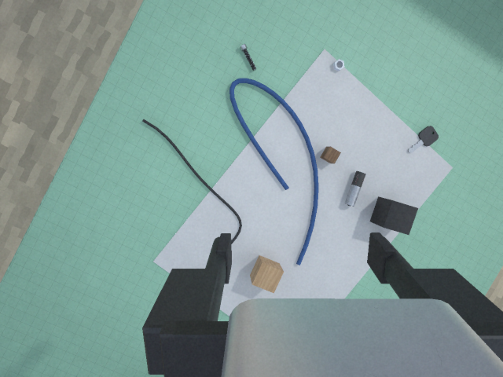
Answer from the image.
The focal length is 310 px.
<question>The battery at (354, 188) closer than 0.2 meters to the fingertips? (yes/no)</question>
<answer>no</answer>
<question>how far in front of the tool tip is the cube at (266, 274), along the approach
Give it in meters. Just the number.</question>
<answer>0.235</answer>
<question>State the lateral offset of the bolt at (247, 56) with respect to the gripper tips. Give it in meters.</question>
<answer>left: 0.035</answer>
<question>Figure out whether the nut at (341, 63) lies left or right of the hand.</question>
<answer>right</answer>
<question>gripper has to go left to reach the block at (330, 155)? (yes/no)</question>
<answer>no</answer>
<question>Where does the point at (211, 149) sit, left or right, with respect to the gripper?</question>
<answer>left</answer>
